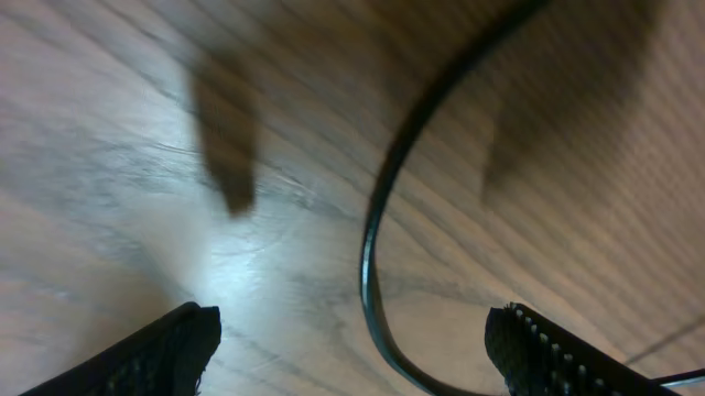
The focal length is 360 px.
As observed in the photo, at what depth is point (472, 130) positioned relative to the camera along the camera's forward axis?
11.1cm

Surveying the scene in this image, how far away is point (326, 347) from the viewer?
147 mm

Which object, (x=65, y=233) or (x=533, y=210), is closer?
(x=65, y=233)

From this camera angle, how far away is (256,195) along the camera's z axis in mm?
111

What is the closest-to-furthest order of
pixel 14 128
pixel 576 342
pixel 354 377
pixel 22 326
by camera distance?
1. pixel 576 342
2. pixel 14 128
3. pixel 22 326
4. pixel 354 377

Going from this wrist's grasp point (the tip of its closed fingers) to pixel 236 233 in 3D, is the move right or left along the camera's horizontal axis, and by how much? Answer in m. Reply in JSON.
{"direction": "left", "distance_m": 0.038}

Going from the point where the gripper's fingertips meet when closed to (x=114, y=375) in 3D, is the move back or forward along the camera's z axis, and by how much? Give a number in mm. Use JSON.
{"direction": "back", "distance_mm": 34}

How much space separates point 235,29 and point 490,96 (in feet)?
0.241

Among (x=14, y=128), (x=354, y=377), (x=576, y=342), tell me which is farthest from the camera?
(x=354, y=377)

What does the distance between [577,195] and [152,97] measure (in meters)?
0.140

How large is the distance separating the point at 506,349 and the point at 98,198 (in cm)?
12.3

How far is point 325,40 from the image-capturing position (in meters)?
0.093

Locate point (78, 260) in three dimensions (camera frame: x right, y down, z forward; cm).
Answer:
(-8.8, 2.0, 11.3)

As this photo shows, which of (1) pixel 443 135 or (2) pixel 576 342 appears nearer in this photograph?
(2) pixel 576 342

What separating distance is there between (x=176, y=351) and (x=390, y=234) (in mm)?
72

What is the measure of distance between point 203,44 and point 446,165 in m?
0.078

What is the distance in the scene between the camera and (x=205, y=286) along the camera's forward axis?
4.91 inches

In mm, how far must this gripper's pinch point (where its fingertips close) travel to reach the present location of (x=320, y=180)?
44

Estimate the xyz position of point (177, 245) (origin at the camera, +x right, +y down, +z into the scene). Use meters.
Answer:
(-0.058, 0.015, 0.115)

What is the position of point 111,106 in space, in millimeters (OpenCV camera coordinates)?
(-64, -24, 93)

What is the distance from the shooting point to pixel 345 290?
0.134 metres

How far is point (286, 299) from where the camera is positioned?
13.2cm

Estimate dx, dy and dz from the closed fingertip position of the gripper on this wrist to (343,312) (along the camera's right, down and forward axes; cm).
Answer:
(-0.4, 1.1, 4.4)

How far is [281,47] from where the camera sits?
0.092 m

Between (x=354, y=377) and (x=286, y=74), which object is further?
(x=354, y=377)

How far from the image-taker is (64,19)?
0.083 meters
